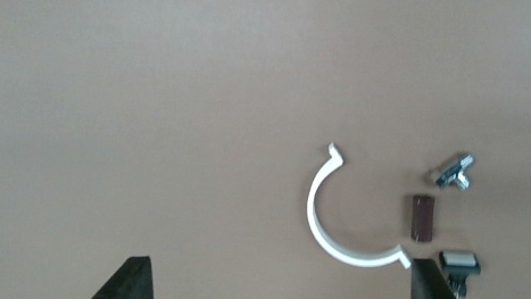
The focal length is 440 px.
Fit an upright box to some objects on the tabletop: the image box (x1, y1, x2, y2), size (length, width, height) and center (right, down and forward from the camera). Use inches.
dark brown cylinder: [412, 194, 435, 242], [2.4, 1.1, 1.0], [8.5, 3.7, 23.6] in
white curved plastic piece: [307, 143, 412, 269], [7.8, 3.7, 1.0], [4.4, 3.9, 24.5] in

